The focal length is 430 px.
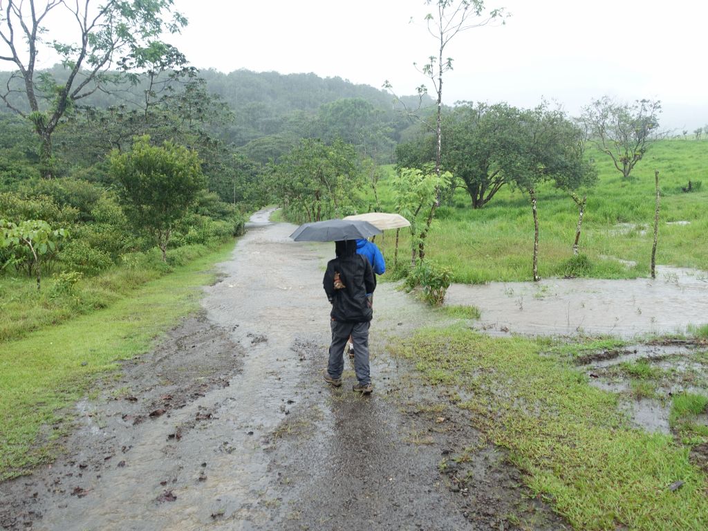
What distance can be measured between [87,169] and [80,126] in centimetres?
726

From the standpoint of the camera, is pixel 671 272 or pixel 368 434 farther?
pixel 671 272

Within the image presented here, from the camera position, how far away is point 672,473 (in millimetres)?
3439

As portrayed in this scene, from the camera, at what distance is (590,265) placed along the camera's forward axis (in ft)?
40.1

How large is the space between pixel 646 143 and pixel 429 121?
67.4 ft

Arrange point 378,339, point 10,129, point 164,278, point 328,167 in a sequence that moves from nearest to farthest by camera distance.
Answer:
point 378,339
point 164,278
point 328,167
point 10,129

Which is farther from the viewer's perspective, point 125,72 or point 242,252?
point 125,72

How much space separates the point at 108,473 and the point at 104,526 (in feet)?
2.51

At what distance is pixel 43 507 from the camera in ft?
11.4

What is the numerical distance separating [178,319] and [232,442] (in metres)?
5.80

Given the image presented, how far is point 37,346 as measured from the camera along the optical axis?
7.36 m

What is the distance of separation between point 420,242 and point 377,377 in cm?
691

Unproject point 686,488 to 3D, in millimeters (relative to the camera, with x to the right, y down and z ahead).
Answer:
(2544, 1704, 3252)

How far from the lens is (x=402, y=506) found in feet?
10.8

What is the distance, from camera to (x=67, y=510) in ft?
11.2

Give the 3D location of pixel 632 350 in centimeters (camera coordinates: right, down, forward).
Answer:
(414, 126, 632)

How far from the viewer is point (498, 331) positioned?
7680 millimetres

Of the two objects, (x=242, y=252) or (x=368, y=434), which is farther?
(x=242, y=252)

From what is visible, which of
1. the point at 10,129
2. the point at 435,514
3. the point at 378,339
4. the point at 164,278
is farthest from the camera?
the point at 10,129

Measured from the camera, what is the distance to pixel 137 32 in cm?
2419

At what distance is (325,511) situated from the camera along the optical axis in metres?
3.29

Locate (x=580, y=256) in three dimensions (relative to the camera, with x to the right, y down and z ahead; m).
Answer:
(6.53, -0.27, 12.27)

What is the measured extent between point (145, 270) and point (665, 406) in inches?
574
